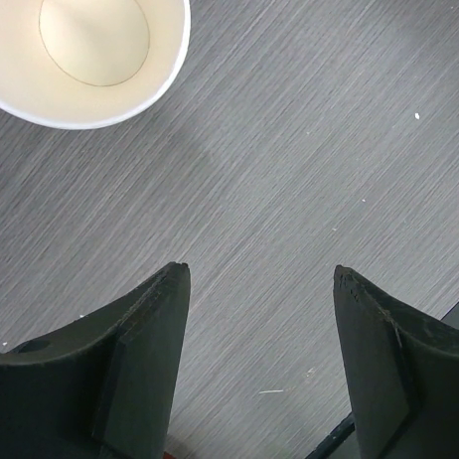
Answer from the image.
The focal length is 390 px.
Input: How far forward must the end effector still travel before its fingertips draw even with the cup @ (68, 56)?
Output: ~5.6 inches.
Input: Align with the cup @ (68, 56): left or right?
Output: Left.
